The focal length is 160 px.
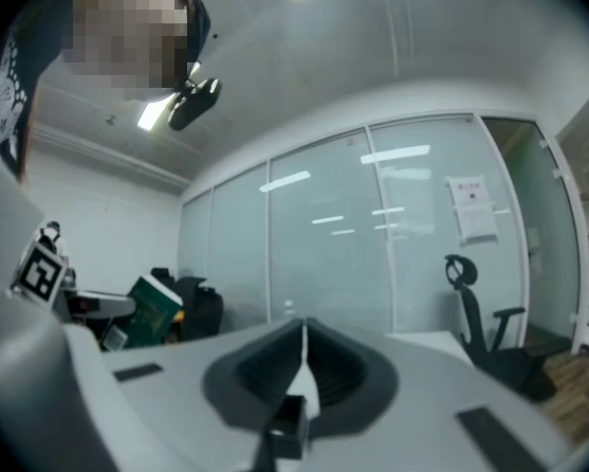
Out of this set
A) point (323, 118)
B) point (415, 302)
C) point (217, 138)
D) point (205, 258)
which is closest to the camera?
point (415, 302)

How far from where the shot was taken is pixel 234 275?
1745 mm

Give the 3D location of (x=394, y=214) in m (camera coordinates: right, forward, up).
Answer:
(0.730, 1.031, 0.166)

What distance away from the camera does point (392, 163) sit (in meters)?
1.08

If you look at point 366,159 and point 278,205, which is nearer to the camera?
point 366,159

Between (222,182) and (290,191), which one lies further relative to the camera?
(222,182)

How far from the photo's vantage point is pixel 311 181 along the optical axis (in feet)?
4.71

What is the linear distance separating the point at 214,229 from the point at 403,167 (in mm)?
2270

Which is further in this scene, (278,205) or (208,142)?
(208,142)

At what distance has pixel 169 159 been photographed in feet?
8.90

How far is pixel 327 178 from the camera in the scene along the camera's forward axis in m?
1.36

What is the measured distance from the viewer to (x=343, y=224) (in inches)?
48.05

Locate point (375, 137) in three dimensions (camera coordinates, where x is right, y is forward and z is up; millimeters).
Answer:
(704, 1184, 886)

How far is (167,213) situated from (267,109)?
8.501 ft

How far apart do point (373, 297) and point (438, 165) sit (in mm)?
1134

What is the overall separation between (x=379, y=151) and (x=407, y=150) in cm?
23.7

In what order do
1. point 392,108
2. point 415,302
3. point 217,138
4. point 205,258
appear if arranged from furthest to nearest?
1. point 217,138
2. point 205,258
3. point 392,108
4. point 415,302

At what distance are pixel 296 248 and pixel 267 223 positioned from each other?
0.43 meters

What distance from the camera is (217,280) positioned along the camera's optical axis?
1896 mm

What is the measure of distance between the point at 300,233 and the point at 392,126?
1.29 meters

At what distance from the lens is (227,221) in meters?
1.96

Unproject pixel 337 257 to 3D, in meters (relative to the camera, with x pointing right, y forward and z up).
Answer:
(0.339, 1.200, -0.169)

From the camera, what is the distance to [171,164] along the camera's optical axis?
280.6 centimetres
